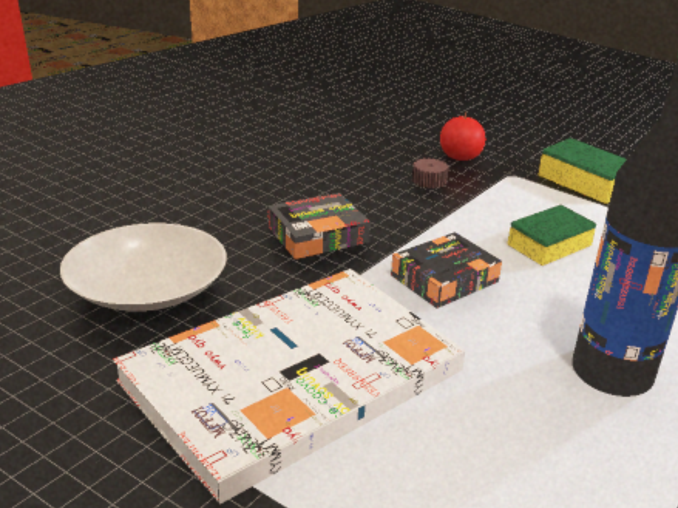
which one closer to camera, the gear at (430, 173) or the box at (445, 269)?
The box.

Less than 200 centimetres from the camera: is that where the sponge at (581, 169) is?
Yes.

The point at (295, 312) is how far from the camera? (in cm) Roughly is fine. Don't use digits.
Sixty-nine centimetres.

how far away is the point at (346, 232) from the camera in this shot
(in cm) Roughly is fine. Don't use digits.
Eighty-two centimetres.

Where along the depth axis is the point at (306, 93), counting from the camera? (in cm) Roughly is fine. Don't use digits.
One hundred twenty-five centimetres.

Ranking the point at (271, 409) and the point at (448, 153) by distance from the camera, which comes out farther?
The point at (448, 153).

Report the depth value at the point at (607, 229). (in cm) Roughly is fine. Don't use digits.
Fifty-eight centimetres.

